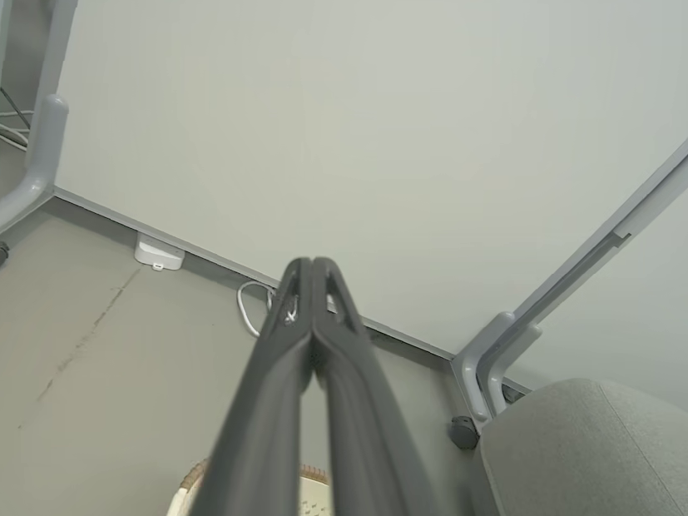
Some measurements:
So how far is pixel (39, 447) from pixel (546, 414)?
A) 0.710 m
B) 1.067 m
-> A
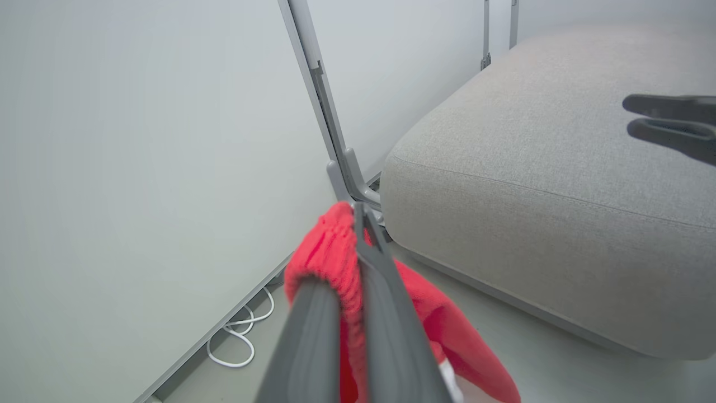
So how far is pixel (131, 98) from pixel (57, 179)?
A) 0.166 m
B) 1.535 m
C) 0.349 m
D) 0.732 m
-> A
